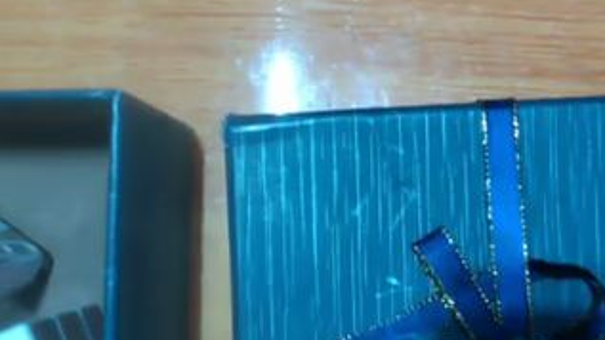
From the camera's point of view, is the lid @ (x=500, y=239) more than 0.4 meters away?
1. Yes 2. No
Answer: 2.
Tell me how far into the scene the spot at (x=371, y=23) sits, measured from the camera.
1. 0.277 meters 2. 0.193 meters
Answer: 1.
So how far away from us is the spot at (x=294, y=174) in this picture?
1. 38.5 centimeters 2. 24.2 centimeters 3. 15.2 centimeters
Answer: 2.
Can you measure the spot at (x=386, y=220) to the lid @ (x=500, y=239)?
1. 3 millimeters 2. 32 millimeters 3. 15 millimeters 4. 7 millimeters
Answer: 2.
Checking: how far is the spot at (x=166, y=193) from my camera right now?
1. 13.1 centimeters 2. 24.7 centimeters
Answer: 2.
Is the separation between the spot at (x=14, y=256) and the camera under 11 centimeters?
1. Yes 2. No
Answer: 2.
